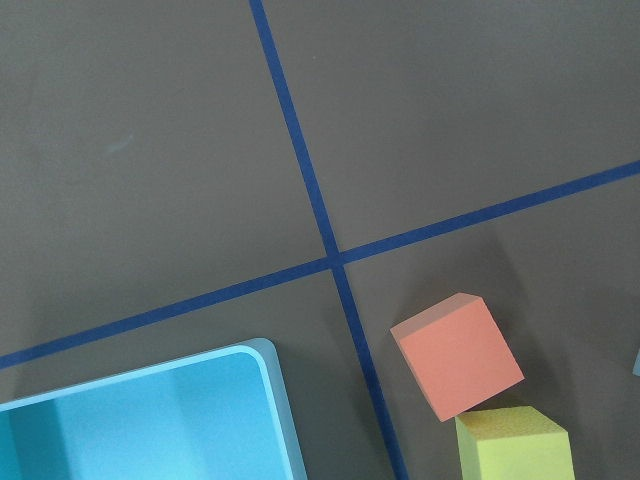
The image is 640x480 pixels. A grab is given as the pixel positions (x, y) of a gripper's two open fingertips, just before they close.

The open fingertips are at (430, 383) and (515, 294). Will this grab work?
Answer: No

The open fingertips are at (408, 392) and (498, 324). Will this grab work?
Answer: Yes

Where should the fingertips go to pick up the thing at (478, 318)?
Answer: [[398, 379], [502, 323]]

